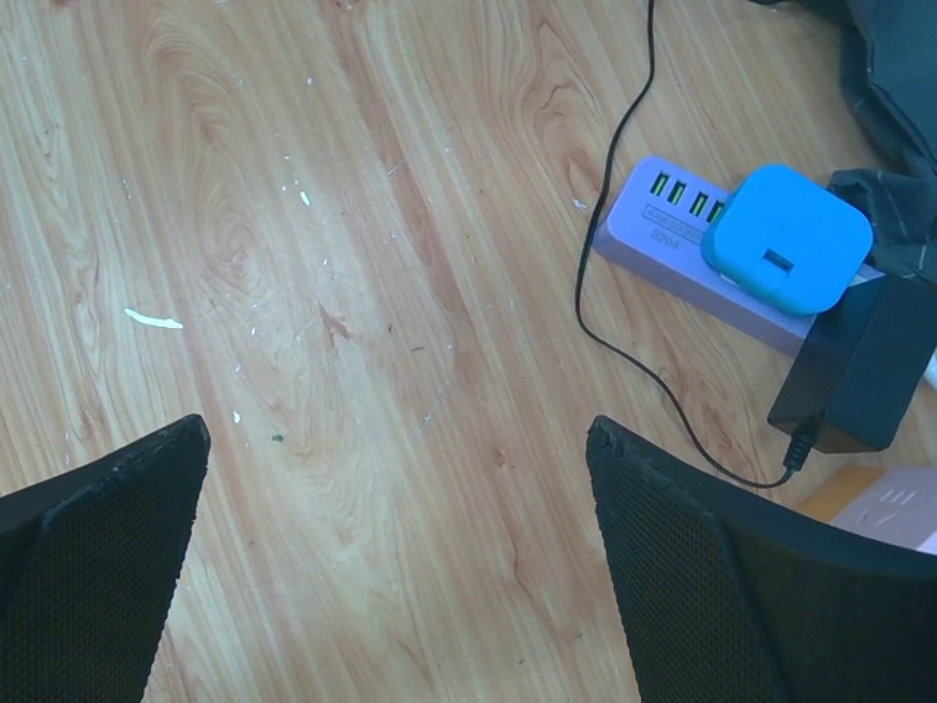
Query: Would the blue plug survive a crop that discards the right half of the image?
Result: No.
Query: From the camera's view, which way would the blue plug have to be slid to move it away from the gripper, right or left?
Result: Right.
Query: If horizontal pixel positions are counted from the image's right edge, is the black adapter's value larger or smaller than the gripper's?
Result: Smaller.
